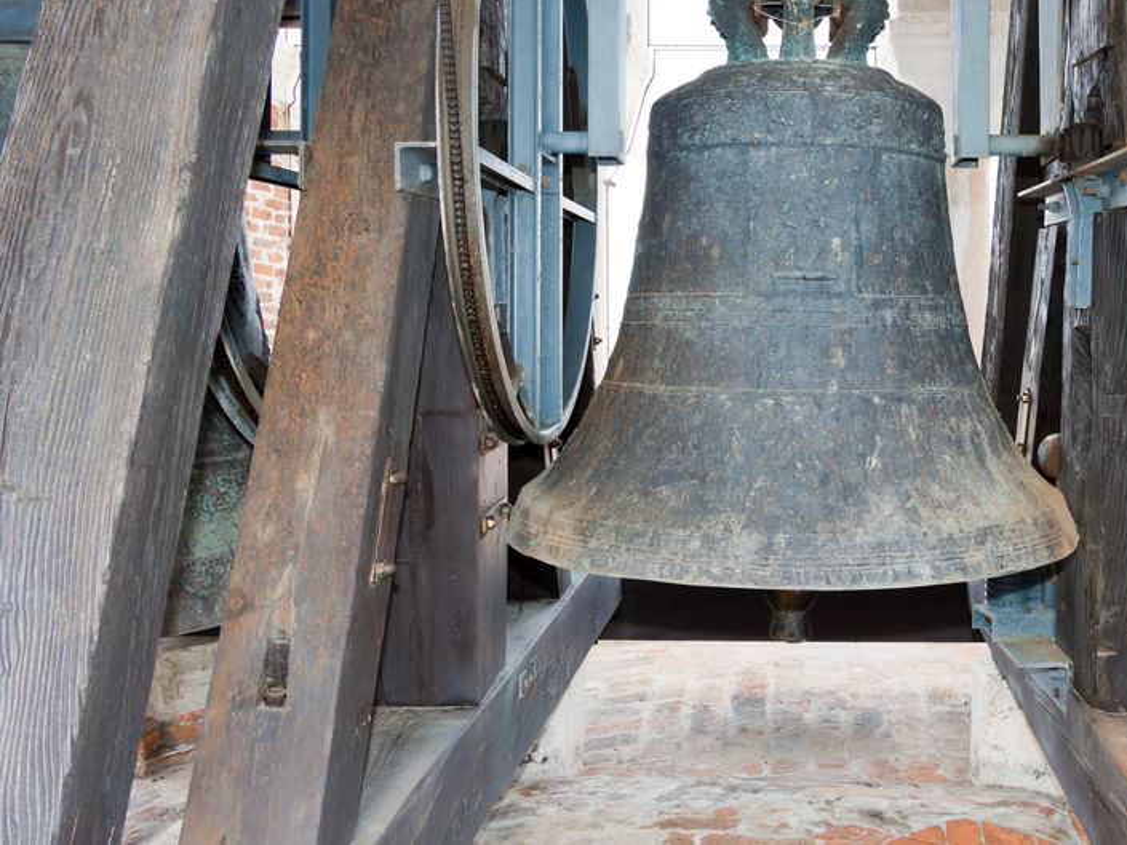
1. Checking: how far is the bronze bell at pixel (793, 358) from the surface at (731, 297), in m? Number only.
0.19
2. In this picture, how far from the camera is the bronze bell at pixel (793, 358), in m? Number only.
3.42
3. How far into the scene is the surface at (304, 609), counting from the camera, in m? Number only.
3.46
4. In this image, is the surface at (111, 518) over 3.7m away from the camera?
No
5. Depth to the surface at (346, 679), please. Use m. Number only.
3.46
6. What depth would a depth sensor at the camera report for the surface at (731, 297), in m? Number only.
3.50
